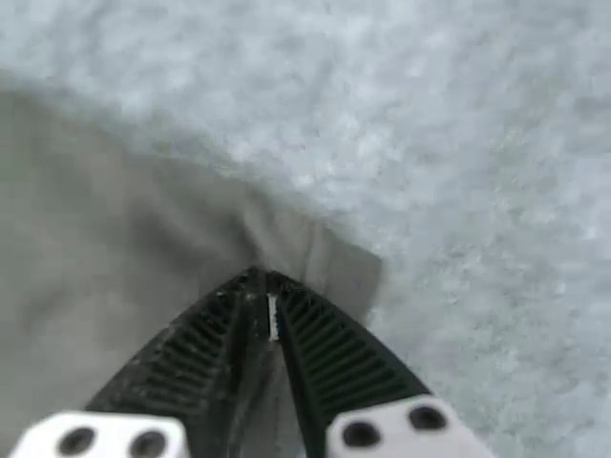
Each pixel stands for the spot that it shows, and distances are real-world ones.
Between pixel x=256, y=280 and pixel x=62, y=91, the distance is 7cm.
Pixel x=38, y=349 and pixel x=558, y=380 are 16cm apart.
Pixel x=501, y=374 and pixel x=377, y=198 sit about 7cm from each other.
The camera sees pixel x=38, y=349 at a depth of 12cm.
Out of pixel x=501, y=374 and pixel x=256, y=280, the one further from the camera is pixel x=501, y=374.
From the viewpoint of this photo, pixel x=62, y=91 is 11cm away.
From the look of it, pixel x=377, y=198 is 13cm from the camera.
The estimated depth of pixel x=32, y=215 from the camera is 12cm.
